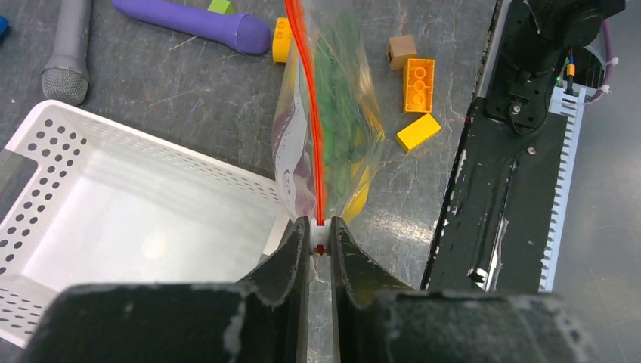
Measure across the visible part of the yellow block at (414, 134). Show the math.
Real size ≈ 5.4 cm
Endpoints: (399, 145), (435, 120)
Size in pixels = √((435 − 399)² + (145 − 120)²) = 44 px
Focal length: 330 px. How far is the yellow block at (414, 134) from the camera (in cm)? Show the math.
Distance from the camera = focal length × real size ÷ size in pixels = 330 × 5.4 ÷ 44 = 40.5 cm
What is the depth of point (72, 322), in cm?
3.2
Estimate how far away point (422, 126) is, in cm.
39.3
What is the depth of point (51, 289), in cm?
36.1
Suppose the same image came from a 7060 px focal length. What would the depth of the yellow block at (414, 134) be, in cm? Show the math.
Distance from the camera = focal length × real size ÷ size in pixels = 7060 × 5.4 ÷ 44 = 866.5 cm
